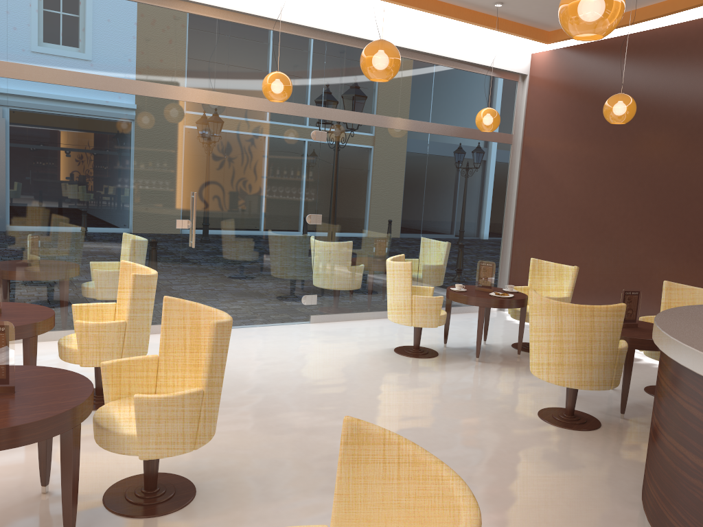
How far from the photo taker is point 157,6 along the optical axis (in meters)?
6.15

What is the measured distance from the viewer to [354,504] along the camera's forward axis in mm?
1821

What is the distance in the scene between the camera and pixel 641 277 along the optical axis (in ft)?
23.9

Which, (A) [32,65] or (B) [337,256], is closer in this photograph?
(A) [32,65]

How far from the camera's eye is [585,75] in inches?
315

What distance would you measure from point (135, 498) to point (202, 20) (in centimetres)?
498

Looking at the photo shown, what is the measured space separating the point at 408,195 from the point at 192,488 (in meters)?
5.45

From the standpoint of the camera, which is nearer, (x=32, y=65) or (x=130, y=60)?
(x=32, y=65)

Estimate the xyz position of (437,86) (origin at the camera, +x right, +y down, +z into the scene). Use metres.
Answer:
(1.15, -2.35, 8.11)

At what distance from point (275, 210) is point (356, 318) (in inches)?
72.2

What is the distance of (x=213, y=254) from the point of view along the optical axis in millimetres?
6823

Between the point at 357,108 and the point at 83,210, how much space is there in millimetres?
3401

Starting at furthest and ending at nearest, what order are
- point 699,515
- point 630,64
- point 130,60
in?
1. point 630,64
2. point 130,60
3. point 699,515

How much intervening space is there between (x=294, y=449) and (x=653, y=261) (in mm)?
5215

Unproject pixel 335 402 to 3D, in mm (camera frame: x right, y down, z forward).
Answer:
(-129, 1113, 4873)

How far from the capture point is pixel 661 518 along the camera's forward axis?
300 cm

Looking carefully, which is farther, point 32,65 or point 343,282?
point 343,282

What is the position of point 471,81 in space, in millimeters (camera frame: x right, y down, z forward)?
(1651, -2512, 8392)

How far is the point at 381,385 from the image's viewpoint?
5.38 m

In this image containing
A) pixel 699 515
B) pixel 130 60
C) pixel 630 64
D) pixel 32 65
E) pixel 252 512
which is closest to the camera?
pixel 699 515

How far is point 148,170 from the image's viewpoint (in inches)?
249

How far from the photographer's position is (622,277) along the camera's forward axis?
24.7 feet

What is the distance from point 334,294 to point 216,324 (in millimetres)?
4764
